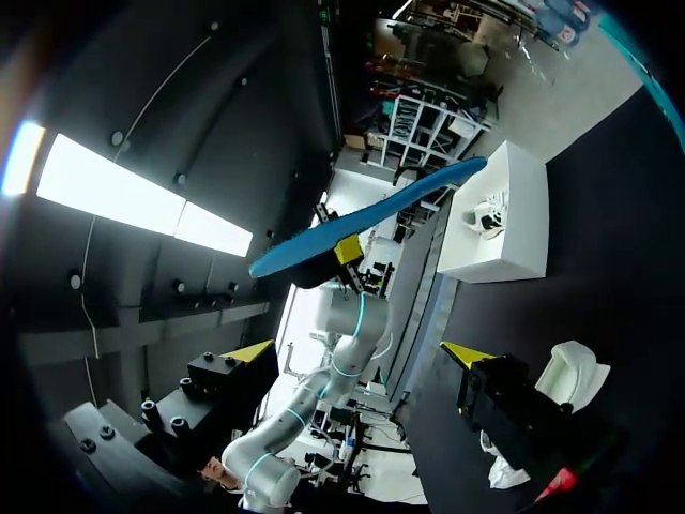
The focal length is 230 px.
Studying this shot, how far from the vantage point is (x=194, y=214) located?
1359 millimetres

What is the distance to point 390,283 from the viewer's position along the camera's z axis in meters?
3.894

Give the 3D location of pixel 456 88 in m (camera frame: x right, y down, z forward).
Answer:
(1.499, -2.682, 2.417)

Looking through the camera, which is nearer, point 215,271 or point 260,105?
point 260,105

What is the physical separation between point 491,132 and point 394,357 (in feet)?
10.180

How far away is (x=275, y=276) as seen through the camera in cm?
485.1

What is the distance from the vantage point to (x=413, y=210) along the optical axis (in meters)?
3.495

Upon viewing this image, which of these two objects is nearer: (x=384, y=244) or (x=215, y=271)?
(x=215, y=271)

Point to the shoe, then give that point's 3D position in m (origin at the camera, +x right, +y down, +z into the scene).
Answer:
(491, 218), at (0.390, -0.130, 0.566)

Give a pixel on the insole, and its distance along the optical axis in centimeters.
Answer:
(364, 220), 19.2 centimeters

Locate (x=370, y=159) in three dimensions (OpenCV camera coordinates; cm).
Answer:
(28.5, -240.8, 478.9)

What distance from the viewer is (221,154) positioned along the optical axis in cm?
231.4

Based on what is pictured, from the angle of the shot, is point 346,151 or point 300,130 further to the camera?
point 346,151

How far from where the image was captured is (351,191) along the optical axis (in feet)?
16.524

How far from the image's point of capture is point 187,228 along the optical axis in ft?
4.369

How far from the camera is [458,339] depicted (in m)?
0.682

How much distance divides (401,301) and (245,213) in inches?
122.53

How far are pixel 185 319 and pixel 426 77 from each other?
4.722 metres

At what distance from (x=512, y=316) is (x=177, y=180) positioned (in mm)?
2912
